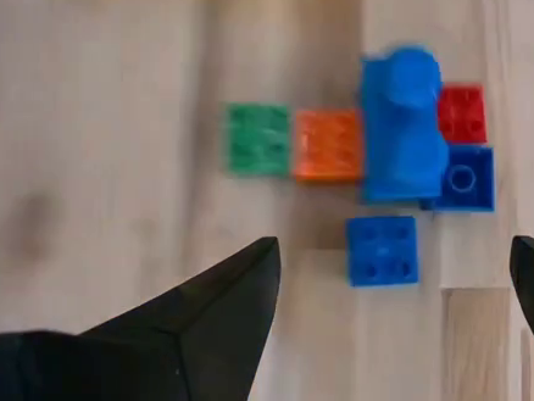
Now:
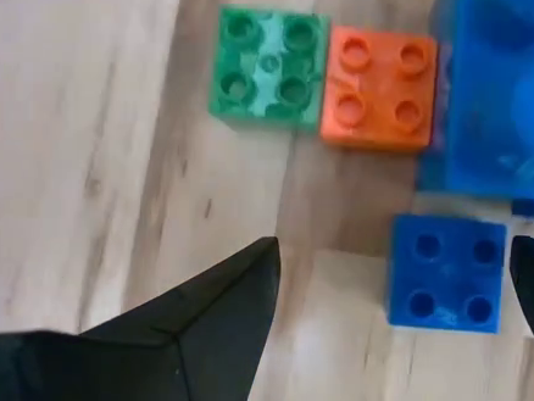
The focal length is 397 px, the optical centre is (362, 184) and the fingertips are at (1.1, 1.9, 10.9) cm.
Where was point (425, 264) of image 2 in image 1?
[368, 246]
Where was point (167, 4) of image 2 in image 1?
[184, 101]
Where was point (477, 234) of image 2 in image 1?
[396, 224]
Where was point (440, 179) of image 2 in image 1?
[368, 194]
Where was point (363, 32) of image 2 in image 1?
[313, 111]
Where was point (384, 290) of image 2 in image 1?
[347, 267]
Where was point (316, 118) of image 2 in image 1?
[291, 166]
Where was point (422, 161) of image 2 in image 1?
[359, 185]
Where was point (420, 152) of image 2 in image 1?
[357, 180]
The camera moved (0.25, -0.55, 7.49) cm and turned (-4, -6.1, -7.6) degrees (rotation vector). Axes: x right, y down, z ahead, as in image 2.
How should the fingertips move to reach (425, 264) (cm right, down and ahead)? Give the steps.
In image 1: (368, 246)
Lens distortion: small
Corrected for the turn = (368, 246) rotated by (4, 6.1, 7.6) degrees = (404, 221)
Parallax in y = 221 - 264 = -43 px
Pixels from centre = 221 - 184 = 37 px
Depth = (focal length × move down - pixels from centre × move ahead) / parallax = (397 × (-0.55) - 37 × 7.49) / (-43) = (-218.35 - 277.13) / (-43) = -495.48 / (-43) = 11.5 cm
Right of the camera = (x - centre x) × depth / focal length = (425 - 362) × 11.5 / 397 = 1.8 cm
Down from the camera = (y - centre y) × depth / focal length = (264 - 184) × 11.5 / 397 = 2.3 cm
Offset = (right, down, depth) - fingertips = (1.8, 2.3, 11.5) - (1.1, 1.9, 10.9) = (0.7, 0.4, 0.6) cm
If I closed now, would that point be between the fingertips? yes
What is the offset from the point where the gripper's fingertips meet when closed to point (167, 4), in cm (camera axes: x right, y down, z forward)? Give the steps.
In image 1: (184, 101)
Lens distortion: small
Corrected for the turn = (184, 101) rotated by (4, 6.1, 7.6) degrees = (244, 56)
Parallax in x = 244 - 167 = 77 px
Pixels from centre = 244 - 362 = -118 px
Depth = (focal length × move right - pixels from centre × move ahead) / parallax = (397 × 0.25 - (-118) × 7.49) / 77 = (99.25 - (-883.82)) / 77 = 983.07 / 77 = 12.8 cm
Right of the camera = (x - centre x) × depth / focal length = (167 - 362) × 12.8 / 397 = -6.3 cm
Down from the camera = (y - centre y) × depth / focal length = (4 - 184) × 12.8 / 397 = -5.8 cm
Offset = (right, down, depth) - fingertips = (-6.3, -5.8, 12.8) - (1.1, 1.9, 10.9) = (-7.4, -7.7, 1.9) cm
If I closed now, would that point be between the fingertips? no
